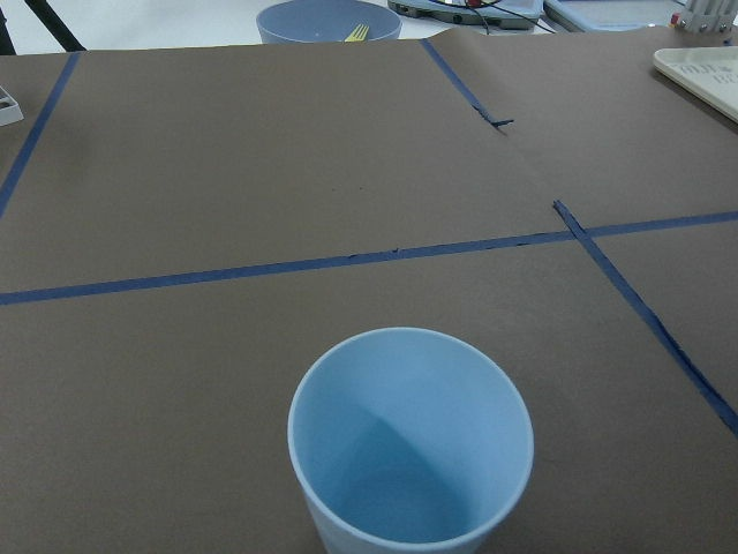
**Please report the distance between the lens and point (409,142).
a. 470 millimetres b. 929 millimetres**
a.

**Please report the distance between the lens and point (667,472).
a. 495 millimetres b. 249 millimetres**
b.

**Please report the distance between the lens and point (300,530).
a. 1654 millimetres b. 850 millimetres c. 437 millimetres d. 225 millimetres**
d.

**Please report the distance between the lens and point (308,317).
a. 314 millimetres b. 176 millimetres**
a.

